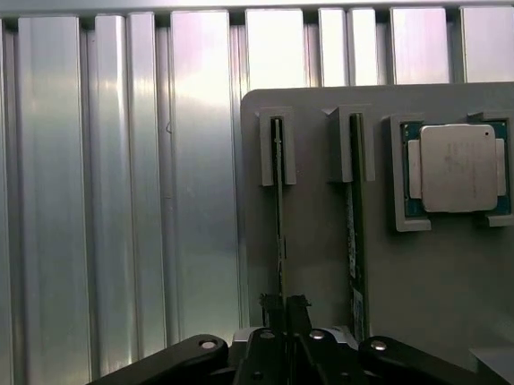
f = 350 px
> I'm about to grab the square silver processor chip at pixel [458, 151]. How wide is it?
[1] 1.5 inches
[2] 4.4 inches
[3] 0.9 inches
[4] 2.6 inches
1
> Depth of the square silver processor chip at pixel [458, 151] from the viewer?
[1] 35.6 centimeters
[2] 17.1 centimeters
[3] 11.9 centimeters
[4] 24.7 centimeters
2
